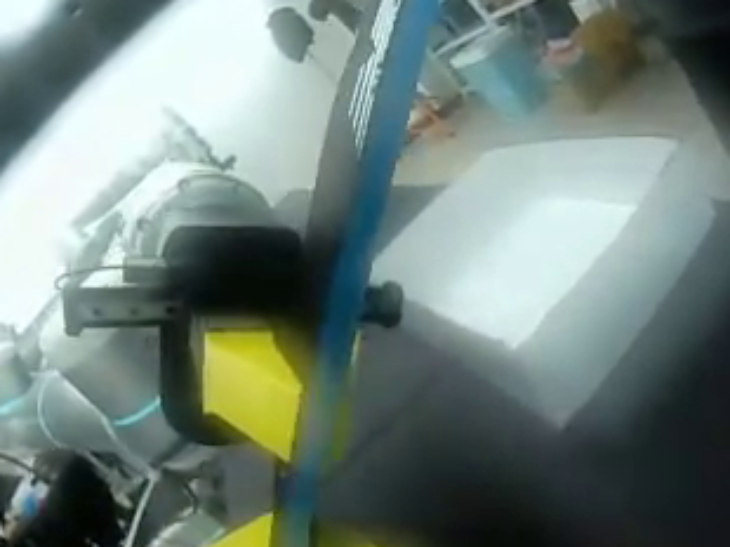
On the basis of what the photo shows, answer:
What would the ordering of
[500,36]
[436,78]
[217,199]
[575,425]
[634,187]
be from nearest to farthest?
[217,199], [575,425], [634,187], [500,36], [436,78]

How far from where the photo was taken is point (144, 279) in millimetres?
187

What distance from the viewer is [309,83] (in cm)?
450.1

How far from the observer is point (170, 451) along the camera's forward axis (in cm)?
36.3

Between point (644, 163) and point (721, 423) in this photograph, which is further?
point (644, 163)

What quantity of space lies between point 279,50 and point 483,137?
6.808 feet

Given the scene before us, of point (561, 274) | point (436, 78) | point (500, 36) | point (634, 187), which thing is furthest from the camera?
point (436, 78)

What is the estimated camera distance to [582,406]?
1.292 ft

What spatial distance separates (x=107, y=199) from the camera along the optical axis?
1.39 meters

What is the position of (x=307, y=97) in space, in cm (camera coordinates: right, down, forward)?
(-50.8, -167.6, 450.8)

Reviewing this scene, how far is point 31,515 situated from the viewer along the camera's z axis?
5.081 ft

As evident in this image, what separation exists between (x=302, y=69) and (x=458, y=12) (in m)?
1.63

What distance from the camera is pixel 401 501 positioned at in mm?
453

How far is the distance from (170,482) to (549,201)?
6.060 ft

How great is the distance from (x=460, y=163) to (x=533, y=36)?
3.983 feet

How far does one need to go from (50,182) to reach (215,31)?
207.5 centimetres

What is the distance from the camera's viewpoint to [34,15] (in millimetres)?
3190

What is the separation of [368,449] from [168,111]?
52.62 inches

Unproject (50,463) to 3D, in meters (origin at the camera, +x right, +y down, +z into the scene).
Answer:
(-1.451, 0.858, 1.851)

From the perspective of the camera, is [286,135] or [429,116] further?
[429,116]

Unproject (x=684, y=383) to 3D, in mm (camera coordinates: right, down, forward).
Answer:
(260, 77, 333)

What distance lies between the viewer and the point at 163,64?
4050 mm
